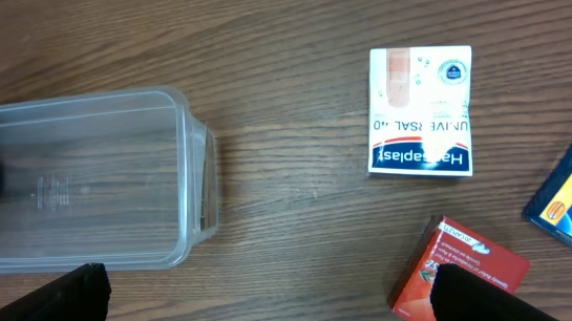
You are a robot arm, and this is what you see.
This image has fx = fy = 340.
(1) how far ahead along the gripper direction is the red box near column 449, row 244
[mm] Leave out the unit.
Solution: 140
(2) Tell me the sideways distance I'd have to cover to line up with the red box. [mm] Leave out the unit. Positive means right.
Solution: 142
